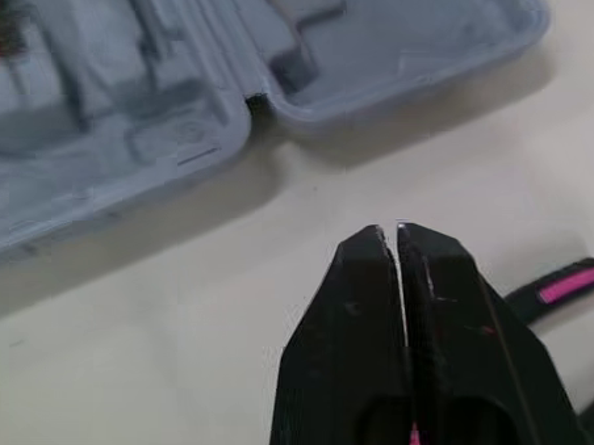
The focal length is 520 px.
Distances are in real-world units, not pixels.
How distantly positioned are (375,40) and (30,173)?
13.6cm

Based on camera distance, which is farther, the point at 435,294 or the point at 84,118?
the point at 84,118

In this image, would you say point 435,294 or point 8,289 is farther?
point 8,289

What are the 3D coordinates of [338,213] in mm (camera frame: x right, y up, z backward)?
(15, 4, -187)

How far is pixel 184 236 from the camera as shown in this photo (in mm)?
180

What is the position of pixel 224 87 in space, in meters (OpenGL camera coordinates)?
(-0.025, 0.048, -0.184)

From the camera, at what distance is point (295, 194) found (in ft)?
0.616

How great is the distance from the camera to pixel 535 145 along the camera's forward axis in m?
0.203

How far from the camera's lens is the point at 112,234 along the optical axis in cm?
17.8

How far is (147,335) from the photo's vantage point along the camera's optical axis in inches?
6.69

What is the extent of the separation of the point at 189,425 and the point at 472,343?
4.86 inches

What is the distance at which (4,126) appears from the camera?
0.181m

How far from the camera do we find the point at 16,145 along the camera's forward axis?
0.181 meters

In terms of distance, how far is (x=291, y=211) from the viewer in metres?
0.186

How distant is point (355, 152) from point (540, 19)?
98mm

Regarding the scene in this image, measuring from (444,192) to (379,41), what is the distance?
0.068 m

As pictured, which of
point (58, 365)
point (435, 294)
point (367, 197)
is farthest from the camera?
point (367, 197)

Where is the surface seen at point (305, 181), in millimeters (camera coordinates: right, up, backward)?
(3, 15, -189)

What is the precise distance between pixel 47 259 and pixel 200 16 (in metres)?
0.100

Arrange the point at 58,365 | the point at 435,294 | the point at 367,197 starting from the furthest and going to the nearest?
1. the point at 367,197
2. the point at 58,365
3. the point at 435,294

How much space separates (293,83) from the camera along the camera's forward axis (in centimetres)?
19.8

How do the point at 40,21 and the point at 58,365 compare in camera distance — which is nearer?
the point at 58,365

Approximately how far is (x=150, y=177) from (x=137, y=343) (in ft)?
0.171
